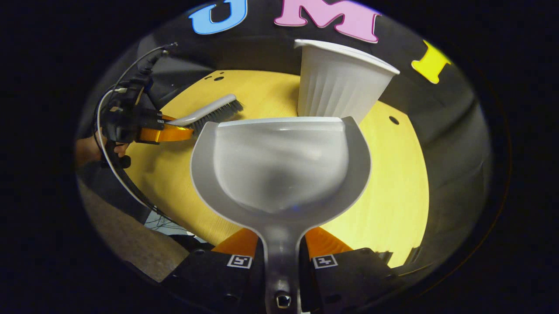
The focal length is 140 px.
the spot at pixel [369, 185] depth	24.8 centimetres
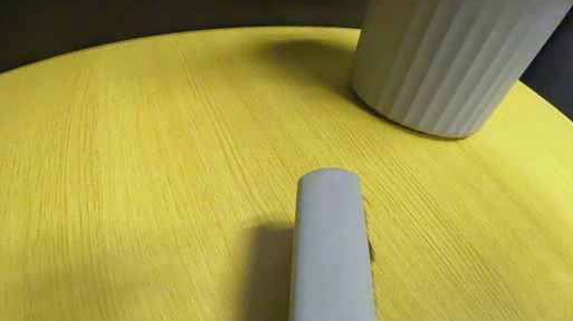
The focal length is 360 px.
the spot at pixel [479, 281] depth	22.1 centimetres
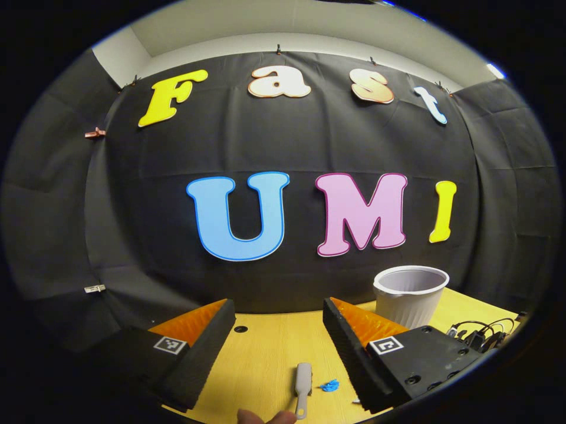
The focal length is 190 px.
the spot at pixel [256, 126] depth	56.0 centimetres
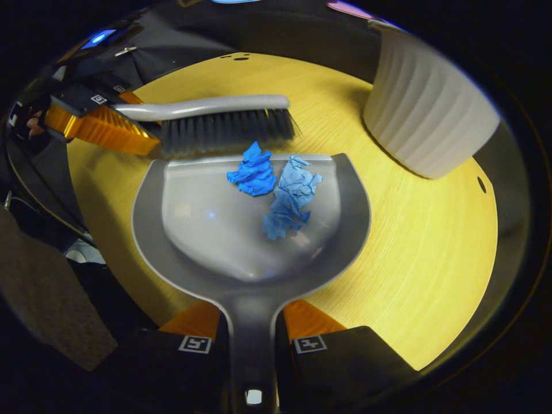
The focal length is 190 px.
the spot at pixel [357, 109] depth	26.6 centimetres
